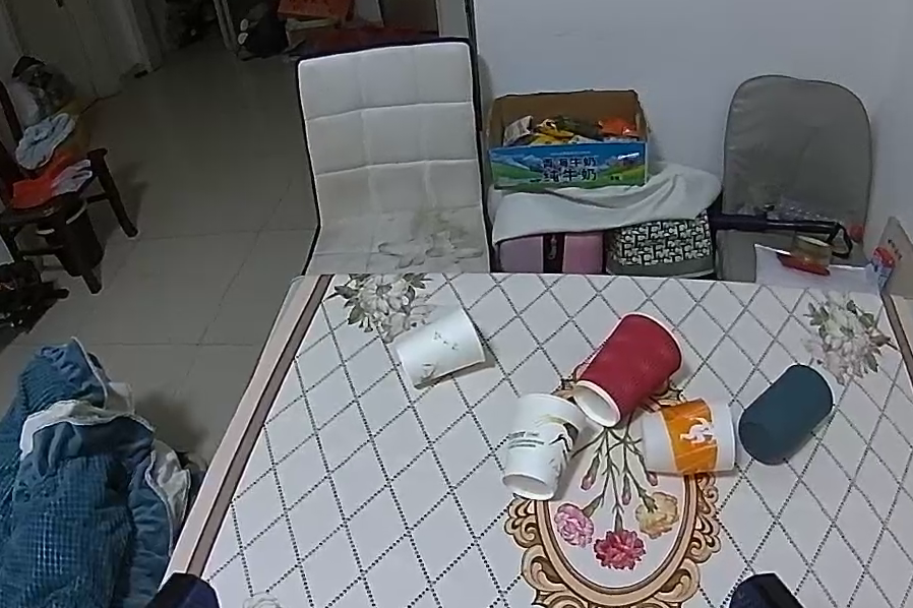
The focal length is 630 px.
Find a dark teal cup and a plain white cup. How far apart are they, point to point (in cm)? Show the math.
Dark teal cup: at (785, 413), depth ~ 60.7 cm
Plain white cup: at (438, 344), depth ~ 71.0 cm
Offset across the image ~ 37.8 cm
Depth offset = 71.0 - 60.7 = 10.3 cm
Straight-line distance = sqrt(offset across the image**2 + depth offset**2) = sqrt(37.8**2 + 10.3**2) = 39.2 cm
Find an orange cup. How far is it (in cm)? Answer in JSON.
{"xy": [690, 437], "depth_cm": 58.6}
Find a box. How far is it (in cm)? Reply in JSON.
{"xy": [567, 140], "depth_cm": 127.8}
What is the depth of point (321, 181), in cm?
141.1
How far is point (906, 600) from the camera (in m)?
0.510
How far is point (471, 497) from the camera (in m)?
0.641
